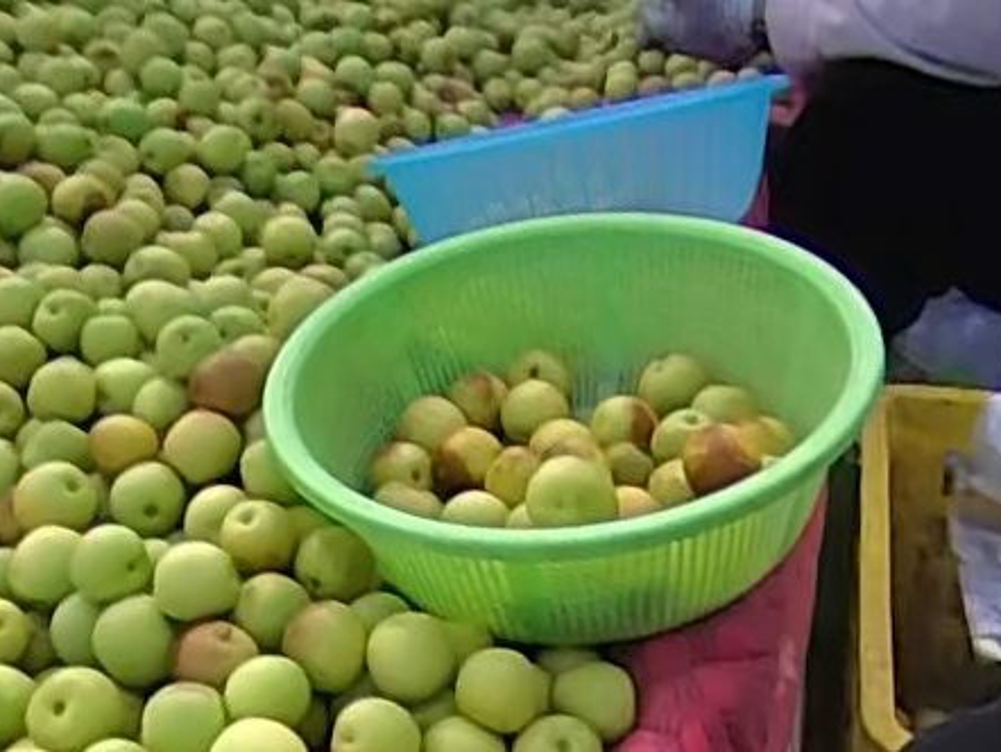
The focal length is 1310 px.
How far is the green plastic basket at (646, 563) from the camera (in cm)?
62.6
